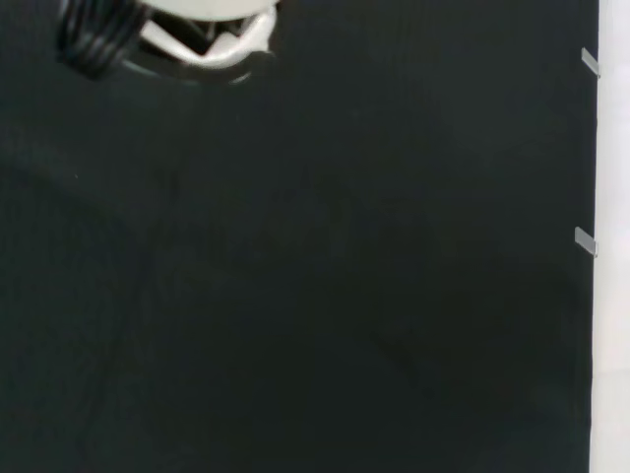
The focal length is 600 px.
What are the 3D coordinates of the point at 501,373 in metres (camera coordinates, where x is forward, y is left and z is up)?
(0.557, -0.169, -0.126)

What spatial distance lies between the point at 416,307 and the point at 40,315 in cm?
29.4

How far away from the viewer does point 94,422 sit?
320mm

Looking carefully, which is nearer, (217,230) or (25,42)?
(25,42)

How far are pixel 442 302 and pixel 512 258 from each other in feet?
0.414

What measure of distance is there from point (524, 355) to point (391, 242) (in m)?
0.199

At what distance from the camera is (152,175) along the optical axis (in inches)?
14.46

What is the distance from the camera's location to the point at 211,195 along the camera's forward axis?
39.2cm

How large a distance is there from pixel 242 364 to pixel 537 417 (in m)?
0.338

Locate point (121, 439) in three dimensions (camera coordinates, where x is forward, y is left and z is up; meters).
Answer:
(0.327, 0.106, -0.109)

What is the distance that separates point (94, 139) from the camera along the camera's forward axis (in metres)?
0.349

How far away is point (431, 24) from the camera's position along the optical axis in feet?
1.944

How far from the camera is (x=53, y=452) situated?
304mm

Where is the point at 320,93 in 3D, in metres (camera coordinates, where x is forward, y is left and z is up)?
(0.475, -0.002, 0.114)

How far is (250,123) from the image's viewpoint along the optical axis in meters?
0.424

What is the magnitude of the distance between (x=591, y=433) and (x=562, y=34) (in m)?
0.488

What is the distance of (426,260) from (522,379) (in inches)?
6.40

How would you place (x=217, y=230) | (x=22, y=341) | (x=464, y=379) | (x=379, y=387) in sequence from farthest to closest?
(x=464, y=379) > (x=379, y=387) > (x=217, y=230) > (x=22, y=341)

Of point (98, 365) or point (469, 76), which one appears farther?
point (469, 76)

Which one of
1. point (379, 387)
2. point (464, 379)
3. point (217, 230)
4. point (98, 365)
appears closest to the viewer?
point (98, 365)

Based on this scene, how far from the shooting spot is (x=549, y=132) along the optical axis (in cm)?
71.0

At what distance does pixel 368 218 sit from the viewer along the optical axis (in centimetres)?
48.4

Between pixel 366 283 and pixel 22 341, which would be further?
pixel 366 283
